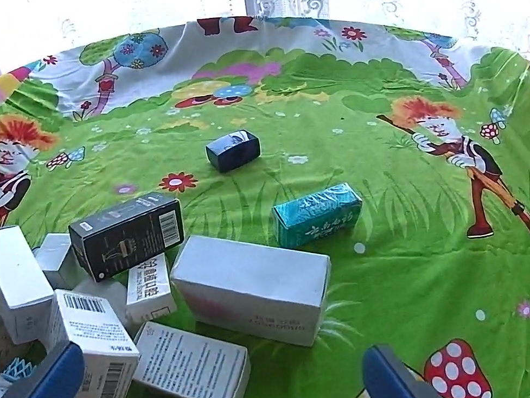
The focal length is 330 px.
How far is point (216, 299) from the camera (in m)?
0.192
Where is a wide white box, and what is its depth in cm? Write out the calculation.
Pixel: (251, 289)
Edges: (170, 277), (322, 301)
Size in the image = √((322 - 170)² + (301 - 277)²) = 154 px
Physical size ≈ 8.6 cm
Depth = focal length · physical size / size in the image = 330 · 8.6 / 154 = 18.4 cm
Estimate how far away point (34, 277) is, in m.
0.205
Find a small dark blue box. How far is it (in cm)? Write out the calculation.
Pixel: (233, 151)
Edges: (209, 161), (258, 139)
Size in the image = √((258 - 209)² + (161 - 139)²) = 54 px
Physical size ≈ 5.5 cm
Depth = focal length · physical size / size in the image = 330 · 5.5 / 54 = 33.6 cm
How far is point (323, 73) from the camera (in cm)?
44.8
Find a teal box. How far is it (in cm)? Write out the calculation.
Pixel: (317, 212)
Edges: (310, 194), (324, 235)
Size in the image = √((324 - 310)² + (235 - 194)²) = 43 px
Physical size ≈ 3.4 cm
Depth = focal length · physical size / size in the image = 330 · 3.4 / 43 = 26.1 cm
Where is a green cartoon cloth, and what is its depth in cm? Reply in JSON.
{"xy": [407, 255], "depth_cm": 24.8}
